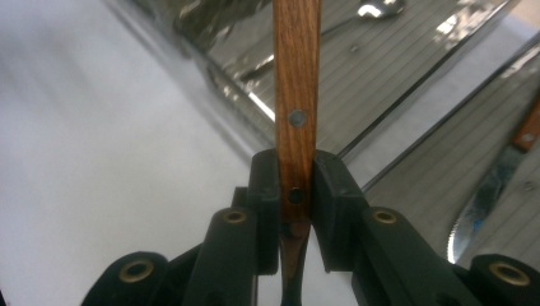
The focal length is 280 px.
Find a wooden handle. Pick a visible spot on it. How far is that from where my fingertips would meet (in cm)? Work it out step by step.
Where the fingertips would meet: at (291, 169), depth ≈ 11.2 cm
Wooden handle: at (297, 13), depth ≈ 7.4 cm
Forward = object depth − fingertip depth = 7.4 − 11.2 = -3.8 cm
Right of the fingertips ≈ -0.1 cm
Down from the fingertips ≈ -4.4 cm
Total distance = √(forward² + right² + down²) = √((-3.8)² + (-0.1)² + (-4.4)²) = 5.8 cm
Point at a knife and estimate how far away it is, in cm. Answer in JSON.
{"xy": [479, 207], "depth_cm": 20.7}
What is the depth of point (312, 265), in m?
0.205
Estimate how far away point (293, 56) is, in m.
0.076
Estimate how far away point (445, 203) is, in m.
0.211
